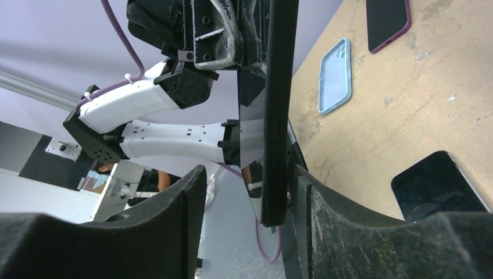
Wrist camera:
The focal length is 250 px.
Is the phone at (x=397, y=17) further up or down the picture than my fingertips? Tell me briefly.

In the picture, the phone at (x=397, y=17) appears further up.

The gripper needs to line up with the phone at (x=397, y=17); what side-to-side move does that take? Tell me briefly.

Looks like 22.7 centimeters right.

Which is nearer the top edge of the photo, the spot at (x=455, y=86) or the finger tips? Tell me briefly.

The spot at (x=455, y=86) is nearer the top of the photo than the finger tips.

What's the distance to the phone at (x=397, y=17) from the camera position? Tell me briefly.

About 38.3 centimeters.

